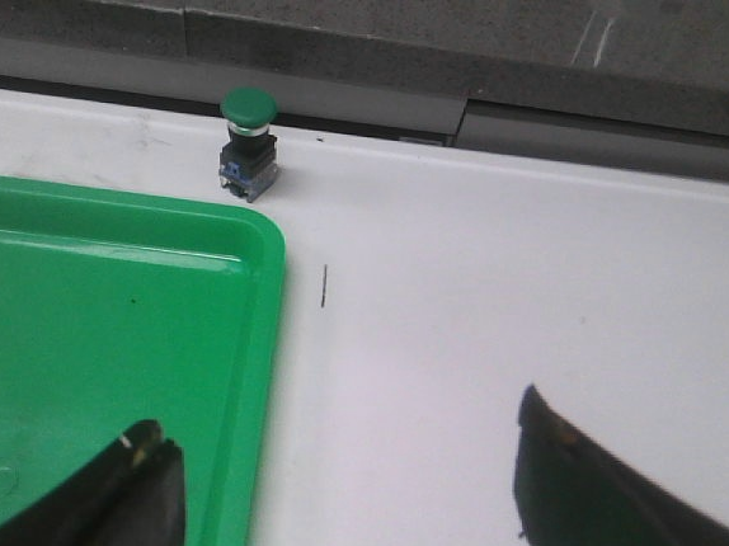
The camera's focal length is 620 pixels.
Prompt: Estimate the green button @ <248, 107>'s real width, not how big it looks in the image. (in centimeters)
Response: ~3.7 centimeters

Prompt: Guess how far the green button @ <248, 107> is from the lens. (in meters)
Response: ~0.429 meters

